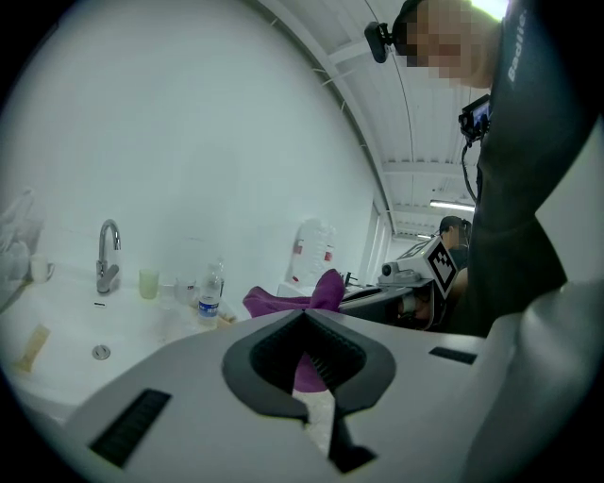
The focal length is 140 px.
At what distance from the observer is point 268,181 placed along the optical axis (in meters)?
0.777

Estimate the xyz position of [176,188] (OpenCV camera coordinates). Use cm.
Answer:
(-50.0, -21.3, 44.1)

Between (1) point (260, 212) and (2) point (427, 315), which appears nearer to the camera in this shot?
(2) point (427, 315)

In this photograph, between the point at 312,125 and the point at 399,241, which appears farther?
the point at 399,241

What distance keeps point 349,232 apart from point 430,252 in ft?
5.731

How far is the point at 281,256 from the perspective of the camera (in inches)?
37.37

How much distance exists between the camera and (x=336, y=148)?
1297mm

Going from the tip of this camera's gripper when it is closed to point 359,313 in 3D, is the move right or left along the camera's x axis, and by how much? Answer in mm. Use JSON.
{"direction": "right", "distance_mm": 53}

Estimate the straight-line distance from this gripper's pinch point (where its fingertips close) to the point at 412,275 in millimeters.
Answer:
140

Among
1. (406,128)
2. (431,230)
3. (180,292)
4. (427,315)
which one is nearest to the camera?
(427,315)

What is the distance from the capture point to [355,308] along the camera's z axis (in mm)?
137

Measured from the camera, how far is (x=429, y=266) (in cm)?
13.6

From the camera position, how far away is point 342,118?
1.323 metres

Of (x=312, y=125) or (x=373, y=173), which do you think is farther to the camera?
(x=373, y=173)

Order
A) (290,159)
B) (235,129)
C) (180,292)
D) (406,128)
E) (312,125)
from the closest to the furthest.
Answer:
(180,292) → (235,129) → (290,159) → (312,125) → (406,128)

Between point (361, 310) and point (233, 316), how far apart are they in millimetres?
508

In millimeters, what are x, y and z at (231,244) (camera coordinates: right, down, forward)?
(-354, 17, 673)

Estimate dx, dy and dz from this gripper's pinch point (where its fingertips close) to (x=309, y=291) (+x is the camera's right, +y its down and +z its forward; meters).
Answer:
(0.035, 0.267, 0.779)

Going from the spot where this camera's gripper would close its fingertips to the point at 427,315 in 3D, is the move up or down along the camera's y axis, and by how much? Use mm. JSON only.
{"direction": "down", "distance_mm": 41}

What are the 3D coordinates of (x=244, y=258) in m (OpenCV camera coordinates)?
(-0.313, 0.096, 0.743)

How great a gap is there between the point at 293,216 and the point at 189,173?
0.660m

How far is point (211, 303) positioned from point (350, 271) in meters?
2.012

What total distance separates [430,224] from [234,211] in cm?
513.5

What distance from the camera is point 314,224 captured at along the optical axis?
0.933 m

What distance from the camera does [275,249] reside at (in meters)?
0.897

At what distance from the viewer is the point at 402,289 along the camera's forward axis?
151 mm

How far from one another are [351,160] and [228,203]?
1.612m
